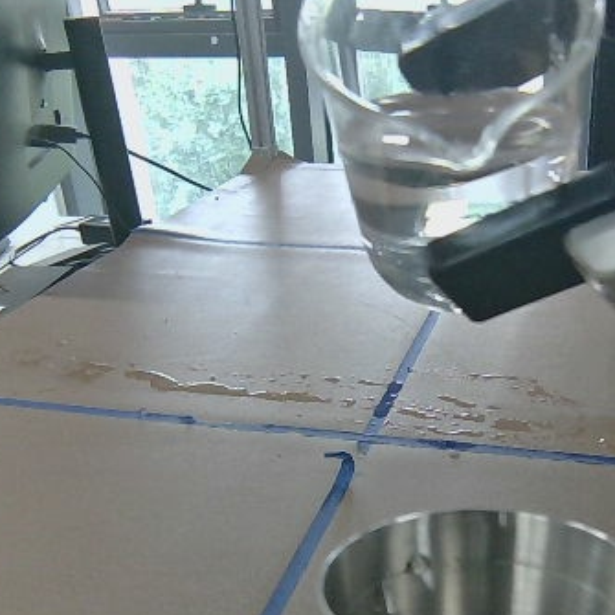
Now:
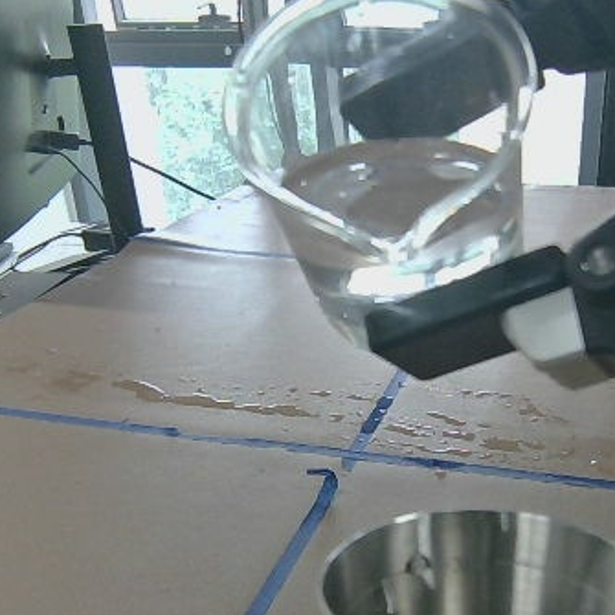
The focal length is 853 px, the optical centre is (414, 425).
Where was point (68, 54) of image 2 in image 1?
[65, 47]
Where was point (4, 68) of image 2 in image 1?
[4, 63]
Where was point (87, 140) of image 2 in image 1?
[83, 133]
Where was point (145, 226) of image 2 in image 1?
[144, 218]
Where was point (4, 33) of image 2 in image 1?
[3, 29]
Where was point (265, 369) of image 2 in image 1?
[275, 357]
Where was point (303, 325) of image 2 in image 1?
[309, 313]
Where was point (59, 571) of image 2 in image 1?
[89, 556]
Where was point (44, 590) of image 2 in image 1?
[76, 574]
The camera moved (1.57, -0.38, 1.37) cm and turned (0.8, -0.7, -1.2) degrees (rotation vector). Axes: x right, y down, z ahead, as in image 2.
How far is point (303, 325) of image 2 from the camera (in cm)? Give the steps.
Same point in image 1: (309, 313)
Lens distortion: small
With the camera's turn undone = (309, 313) rotated by (-0.8, 0.7, 1.2) degrees = (322, 323)
Disparity in x = 322 − 303 = 19 px
Pixels from centre = 322 − 414 = -92 px
Depth = (focal length × move right − pixels from centre × move ahead) ÷ disparity = (853 × 1.57 − (-92) × 1.37) ÷ 19 = (1339.21 − (-126.04)) ÷ 19 = 1465.25 ÷ 19 = 77.1 cm
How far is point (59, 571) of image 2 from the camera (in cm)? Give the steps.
Same point in image 1: (89, 556)
Lens distortion: small
With the camera's turn undone = (89, 556) rotated by (-0.8, 0.7, 1.2) degrees = (97, 561)
Disparity in x = 97 − 59 = 38 px
Pixels from centre = 97 − 414 = -317 px
Depth = (focal length × move right − pixels from centre × move ahead) ÷ disparity = (853 × 1.57 − (-317) × 1.37) ÷ 38 = (1339.21 − (-434.29)) ÷ 38 = 1773.5 ÷ 38 = 46.7 cm
